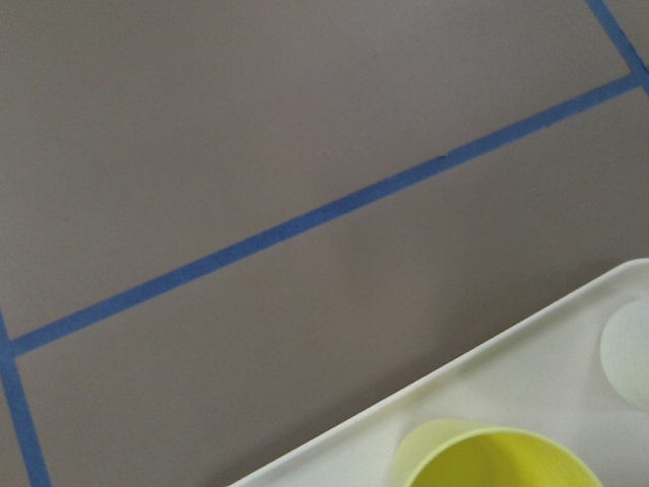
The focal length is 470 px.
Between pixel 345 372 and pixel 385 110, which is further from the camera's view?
pixel 385 110

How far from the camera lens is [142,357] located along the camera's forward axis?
25.1 cm

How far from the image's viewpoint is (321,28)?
0.952ft

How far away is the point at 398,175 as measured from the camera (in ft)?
0.89

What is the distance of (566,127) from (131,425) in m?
0.29

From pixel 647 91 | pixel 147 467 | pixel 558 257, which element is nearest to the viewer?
pixel 147 467

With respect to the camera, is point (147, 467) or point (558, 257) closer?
point (147, 467)

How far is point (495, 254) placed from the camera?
0.855ft

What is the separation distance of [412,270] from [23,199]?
0.22m

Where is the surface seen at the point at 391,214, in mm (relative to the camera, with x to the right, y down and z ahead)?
(38, -18, 266)

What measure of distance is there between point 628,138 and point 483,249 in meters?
0.11

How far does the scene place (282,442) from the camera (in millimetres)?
241

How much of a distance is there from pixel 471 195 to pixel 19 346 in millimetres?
261

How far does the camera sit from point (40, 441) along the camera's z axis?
9.54 inches

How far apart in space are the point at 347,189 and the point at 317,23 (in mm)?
108

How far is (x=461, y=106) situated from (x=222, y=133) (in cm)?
14.2

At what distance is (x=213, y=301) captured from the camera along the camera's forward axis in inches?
10.09

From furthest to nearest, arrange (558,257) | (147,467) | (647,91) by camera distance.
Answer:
(647,91)
(558,257)
(147,467)

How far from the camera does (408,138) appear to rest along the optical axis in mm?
275

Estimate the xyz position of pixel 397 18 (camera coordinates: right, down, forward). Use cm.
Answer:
(4.4, -14.1, 29.1)

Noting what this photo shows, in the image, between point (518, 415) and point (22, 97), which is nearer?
point (518, 415)

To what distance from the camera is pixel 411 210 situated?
10.47 inches

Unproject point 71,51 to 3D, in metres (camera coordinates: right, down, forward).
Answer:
(-0.156, -0.120, 0.289)
